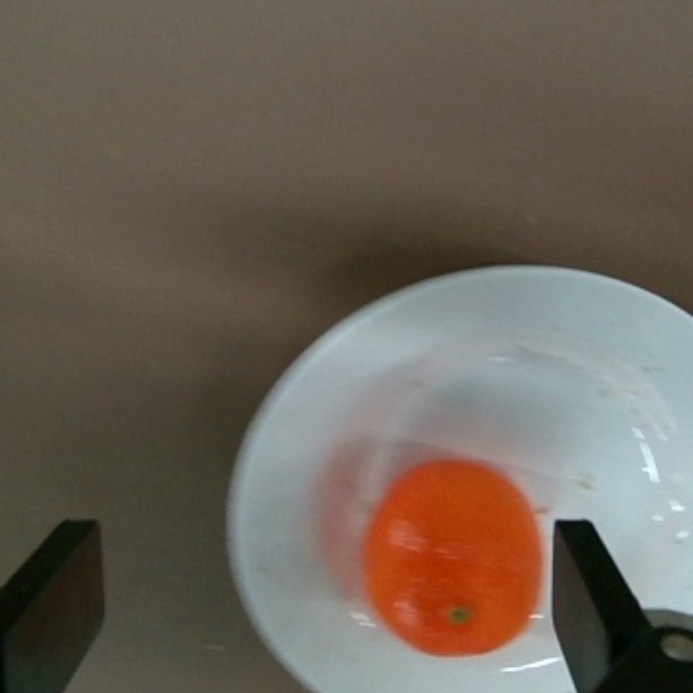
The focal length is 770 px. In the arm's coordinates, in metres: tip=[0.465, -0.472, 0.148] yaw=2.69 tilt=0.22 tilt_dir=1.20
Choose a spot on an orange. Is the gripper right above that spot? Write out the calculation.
Orange: at (453, 549)
Going straight down, the gripper lands at: (343, 285)
Gap right in the image ≈ 0.040 m
Gap up in the image ≈ -0.087 m
Image right, in the arm's axes = (cos(yaw), sin(yaw)) = (cos(2.69), sin(2.69)) = (-0.900, 0.436)
Image up, in the arm's axes = (-sin(yaw), cos(yaw)) = (-0.436, -0.900)
Move = gap right · image right + gap up · image up = 0.040 · (-0.900, 0.436) + (-0.087) · (-0.436, -0.900) = (0.002, 0.096) m
Goal = tip + move = (0.465, -0.472) + (0.002, 0.096) = (0.467, -0.376) m
Distance to move = √(0.002² + 0.096²) = 0.096 m
Lined up (within 0.02 m)? 0.096 ≥ 0.02, so no
